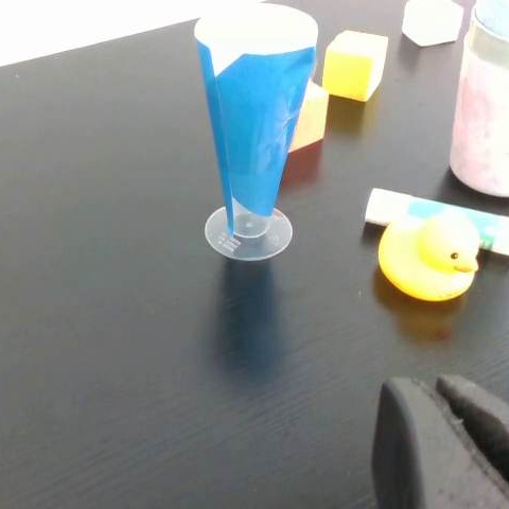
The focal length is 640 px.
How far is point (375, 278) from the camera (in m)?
0.36
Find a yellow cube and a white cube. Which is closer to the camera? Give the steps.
Yellow cube: pixel (355, 55), depth ≈ 46.6 cm
White cube: pixel (433, 21), depth ≈ 55.6 cm
Comparison: 46.6 < 55.6
Closer to the camera: yellow cube
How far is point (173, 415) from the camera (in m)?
0.29
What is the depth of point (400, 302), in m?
0.34
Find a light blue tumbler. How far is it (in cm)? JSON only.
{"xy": [257, 48], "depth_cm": 28.6}
